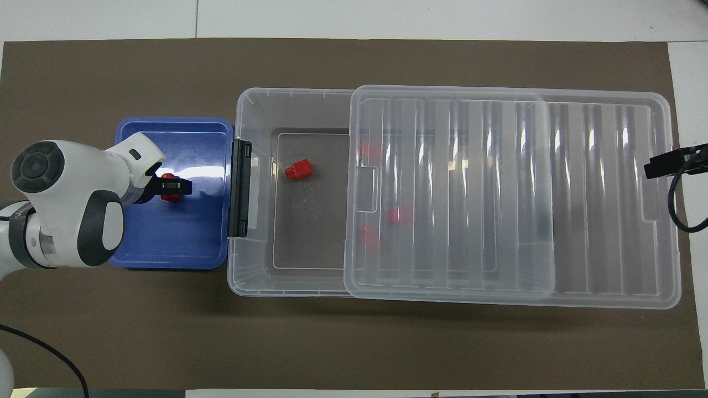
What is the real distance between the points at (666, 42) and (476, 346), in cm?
84.7
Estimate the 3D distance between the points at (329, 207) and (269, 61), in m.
0.374
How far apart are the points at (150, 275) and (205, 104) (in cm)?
40.6
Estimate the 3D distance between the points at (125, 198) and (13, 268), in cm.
16.7
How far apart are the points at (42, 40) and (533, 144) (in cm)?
114.0
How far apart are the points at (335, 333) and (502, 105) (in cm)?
57.3
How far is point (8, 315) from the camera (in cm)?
82.4
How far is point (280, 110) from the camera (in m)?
0.882
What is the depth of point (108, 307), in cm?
82.5
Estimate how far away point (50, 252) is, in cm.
50.5
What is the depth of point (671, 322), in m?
0.824
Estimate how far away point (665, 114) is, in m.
0.675
